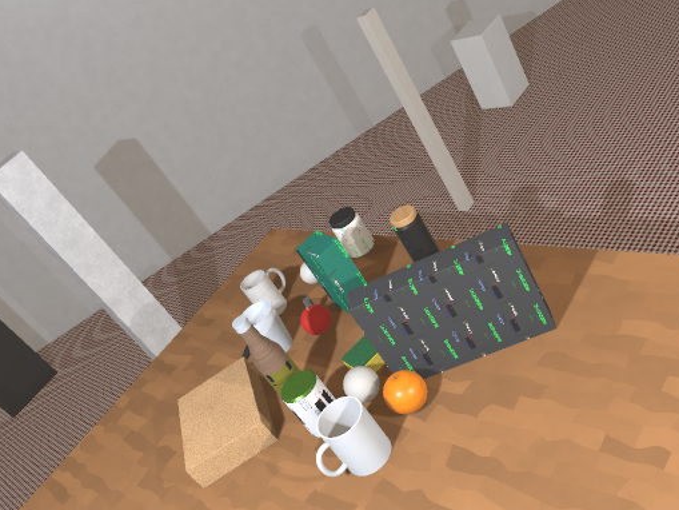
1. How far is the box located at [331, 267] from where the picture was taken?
about 1.46 m
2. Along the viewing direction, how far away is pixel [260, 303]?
about 1.57 m
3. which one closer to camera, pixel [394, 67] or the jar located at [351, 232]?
the jar located at [351, 232]
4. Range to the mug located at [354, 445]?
about 1.14 m
